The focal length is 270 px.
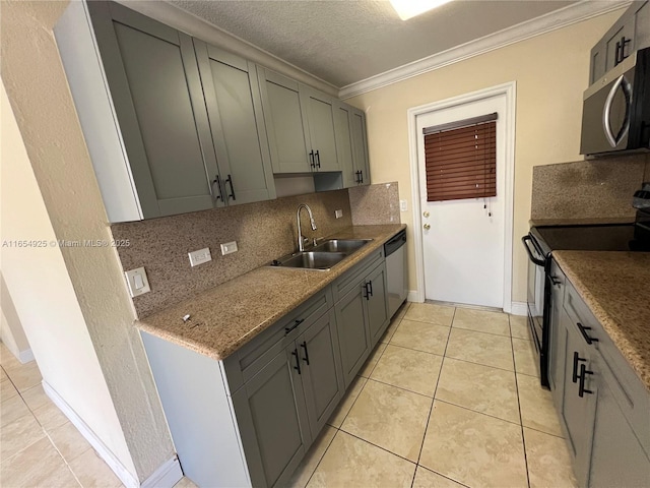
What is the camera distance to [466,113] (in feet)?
8.25

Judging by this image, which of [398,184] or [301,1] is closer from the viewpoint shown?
[301,1]

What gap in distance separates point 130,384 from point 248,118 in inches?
59.2

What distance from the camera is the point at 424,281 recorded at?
10.1 ft

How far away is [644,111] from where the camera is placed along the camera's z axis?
1269mm

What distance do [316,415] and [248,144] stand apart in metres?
1.56

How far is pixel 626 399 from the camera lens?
2.36 feet

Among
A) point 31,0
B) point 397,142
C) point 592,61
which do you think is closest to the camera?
point 31,0

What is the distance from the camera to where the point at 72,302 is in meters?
1.19

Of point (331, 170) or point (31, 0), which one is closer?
point (31, 0)

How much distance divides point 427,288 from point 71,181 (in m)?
3.10

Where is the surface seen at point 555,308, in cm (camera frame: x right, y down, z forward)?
(127, 36, 148)

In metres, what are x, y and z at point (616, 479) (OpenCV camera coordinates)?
(0.85, 0.69, 0.78)

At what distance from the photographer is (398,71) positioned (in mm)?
2617

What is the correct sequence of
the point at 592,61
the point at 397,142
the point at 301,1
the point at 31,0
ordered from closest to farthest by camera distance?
the point at 31,0 < the point at 301,1 < the point at 592,61 < the point at 397,142

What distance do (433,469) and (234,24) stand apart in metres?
2.78

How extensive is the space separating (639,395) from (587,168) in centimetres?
220

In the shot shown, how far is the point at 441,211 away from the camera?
2.82 meters

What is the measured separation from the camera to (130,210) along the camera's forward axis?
1.10 m

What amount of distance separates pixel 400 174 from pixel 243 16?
6.35 feet

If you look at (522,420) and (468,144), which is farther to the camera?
(468,144)

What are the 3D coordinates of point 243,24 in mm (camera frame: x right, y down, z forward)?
(-514, -1377, 1680)

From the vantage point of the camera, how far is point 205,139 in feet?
4.24
